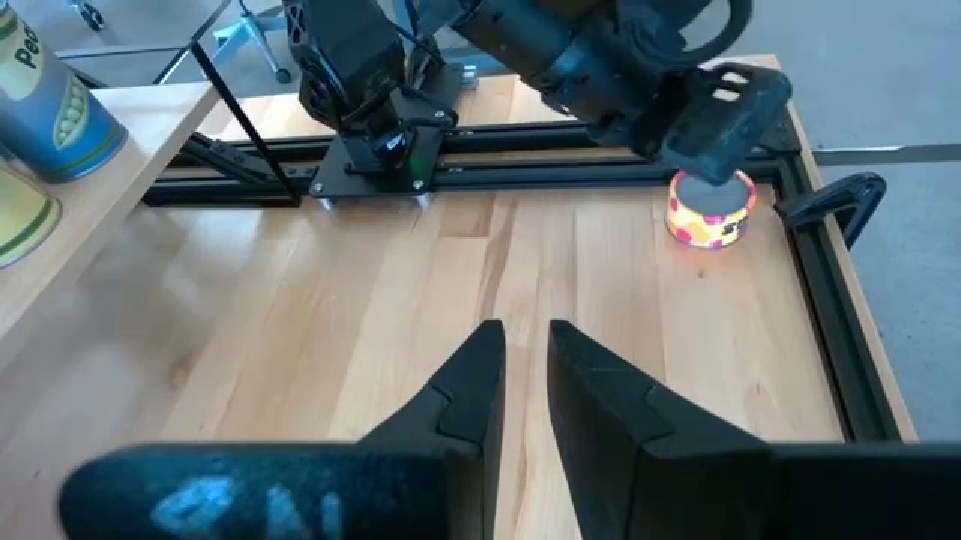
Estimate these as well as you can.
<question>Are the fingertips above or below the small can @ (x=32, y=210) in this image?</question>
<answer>Below</answer>
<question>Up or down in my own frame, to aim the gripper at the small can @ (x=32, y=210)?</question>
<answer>Down</answer>
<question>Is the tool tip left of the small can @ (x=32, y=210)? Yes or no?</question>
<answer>No</answer>
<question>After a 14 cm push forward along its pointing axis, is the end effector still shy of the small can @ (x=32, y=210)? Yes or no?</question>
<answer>Yes</answer>
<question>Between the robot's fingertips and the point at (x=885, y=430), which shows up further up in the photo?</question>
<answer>The robot's fingertips</answer>
